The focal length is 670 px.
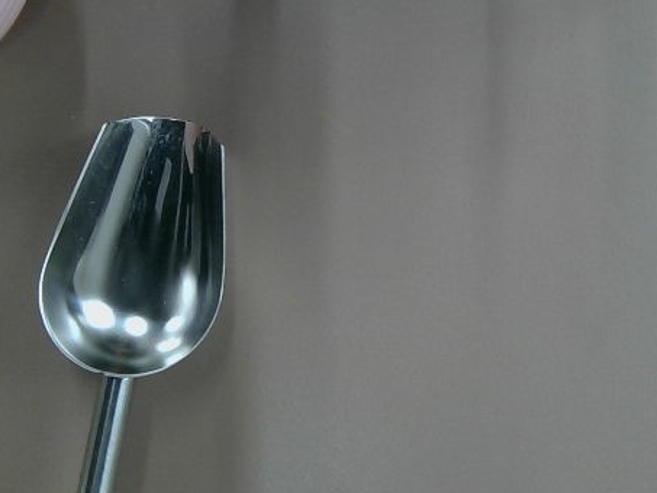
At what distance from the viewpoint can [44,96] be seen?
15.71 inches

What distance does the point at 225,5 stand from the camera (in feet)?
1.296

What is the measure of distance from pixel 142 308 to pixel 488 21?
25.7cm

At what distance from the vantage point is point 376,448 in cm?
40.5

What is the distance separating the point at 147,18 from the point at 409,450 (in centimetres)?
30.1

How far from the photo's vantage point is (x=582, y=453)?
1.321ft

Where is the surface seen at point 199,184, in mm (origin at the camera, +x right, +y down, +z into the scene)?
(-74, -36, 389)

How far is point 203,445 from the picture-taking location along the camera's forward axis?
40.6 cm

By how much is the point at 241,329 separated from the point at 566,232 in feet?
0.664

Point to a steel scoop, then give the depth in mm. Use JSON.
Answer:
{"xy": [138, 248], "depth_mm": 371}

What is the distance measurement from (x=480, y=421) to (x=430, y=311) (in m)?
0.074

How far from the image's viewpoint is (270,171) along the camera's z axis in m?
0.399

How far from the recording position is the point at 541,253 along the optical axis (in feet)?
1.305

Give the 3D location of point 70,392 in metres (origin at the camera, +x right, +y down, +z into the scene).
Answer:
(-0.155, 0.087, 0.406)

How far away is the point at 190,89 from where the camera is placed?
1.303 ft
